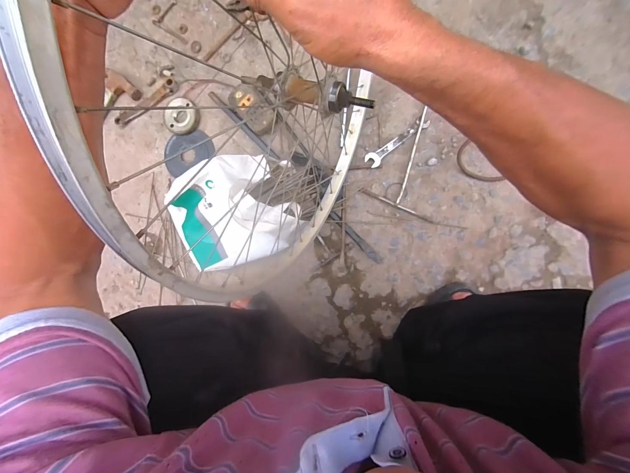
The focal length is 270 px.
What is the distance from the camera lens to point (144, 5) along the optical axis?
68.6cm

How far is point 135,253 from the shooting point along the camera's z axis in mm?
188

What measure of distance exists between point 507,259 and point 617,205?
47.3cm

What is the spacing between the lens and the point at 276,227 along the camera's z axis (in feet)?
1.789

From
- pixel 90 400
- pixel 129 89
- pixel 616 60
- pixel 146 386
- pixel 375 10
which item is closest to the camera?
pixel 375 10

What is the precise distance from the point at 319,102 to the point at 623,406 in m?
0.339

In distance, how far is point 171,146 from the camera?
2.215 ft

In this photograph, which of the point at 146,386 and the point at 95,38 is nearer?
the point at 95,38

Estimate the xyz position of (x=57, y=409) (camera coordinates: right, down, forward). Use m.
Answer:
(-0.163, 0.109, 0.172)

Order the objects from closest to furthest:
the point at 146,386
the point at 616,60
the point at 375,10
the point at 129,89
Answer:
the point at 375,10 < the point at 146,386 < the point at 616,60 < the point at 129,89

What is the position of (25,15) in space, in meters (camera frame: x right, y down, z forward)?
(-0.112, -0.085, 0.105)

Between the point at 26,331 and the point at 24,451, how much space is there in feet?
0.252

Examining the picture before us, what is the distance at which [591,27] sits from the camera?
55.1cm

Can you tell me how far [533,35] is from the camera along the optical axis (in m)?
0.560

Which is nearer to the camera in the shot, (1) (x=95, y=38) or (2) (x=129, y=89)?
(1) (x=95, y=38)

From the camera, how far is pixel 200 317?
0.327 meters

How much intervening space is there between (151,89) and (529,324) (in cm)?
88.0

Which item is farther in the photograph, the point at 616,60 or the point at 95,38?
the point at 616,60

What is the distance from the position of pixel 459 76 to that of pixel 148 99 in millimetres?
744

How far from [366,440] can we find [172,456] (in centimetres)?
13.7

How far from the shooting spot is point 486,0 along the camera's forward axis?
0.565 metres

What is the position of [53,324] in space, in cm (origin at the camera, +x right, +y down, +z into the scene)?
(-19.3, 6.4, 20.0)

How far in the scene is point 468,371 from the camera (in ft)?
1.047
